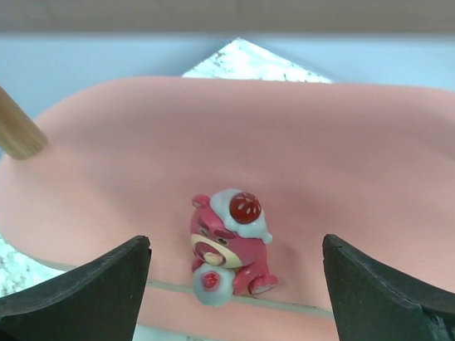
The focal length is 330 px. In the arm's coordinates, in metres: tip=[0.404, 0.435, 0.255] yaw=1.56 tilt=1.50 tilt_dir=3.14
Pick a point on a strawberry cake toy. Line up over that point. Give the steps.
Strawberry cake toy: pixel (230, 236)
Where the gripper would land: (234, 243)
Error right in the image ≈ -0.001 m
Error up in the image ≈ -0.003 m
Image right, in the arm's axes = (cos(yaw), sin(yaw)) = (cos(1.56), sin(1.56)) = (0.011, 1.000)
Image up, in the arm's axes = (-sin(yaw), cos(yaw)) = (-1.000, 0.011)
Move = error right × image right + error up × image up = -0.001 × (0.011, 1.000) + (-0.003) × (-1.000, 0.011) = (0.003, -0.001) m
Target = tip + move = (0.404, 0.435) + (0.003, -0.001) = (0.407, 0.434) m
Distance to move = √(0.003² + (-0.001)²) = 0.003 m
Lined up already (within 0.02 m)? 0.003 < 0.02, so yes
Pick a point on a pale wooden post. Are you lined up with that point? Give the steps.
Pale wooden post: pixel (7, 124)
Where the gripper would land: (234, 243)
Error right in the image ≈ -0.164 m
Error up in the image ≈ 0.105 m
Image right, in the arm's axes = (cos(yaw), sin(yaw)) = (cos(1.56), sin(1.56)) = (0.011, 1.000)
Image up, in the arm's axes = (-sin(yaw), cos(yaw)) = (-1.000, 0.011)
Move = error right × image right + error up × image up = -0.164 × (0.011, 1.000) + 0.105 × (-1.000, 0.011) = (-0.107, -0.163) m
Target = tip + move = (0.404, 0.435) + (-0.107, -0.163) = (0.297, 0.272) m
Distance to move = √((-0.107)² + (-0.163)²) = 0.195 m
Lined up (within 0.02 m)? 0.195 ≥ 0.02, so no
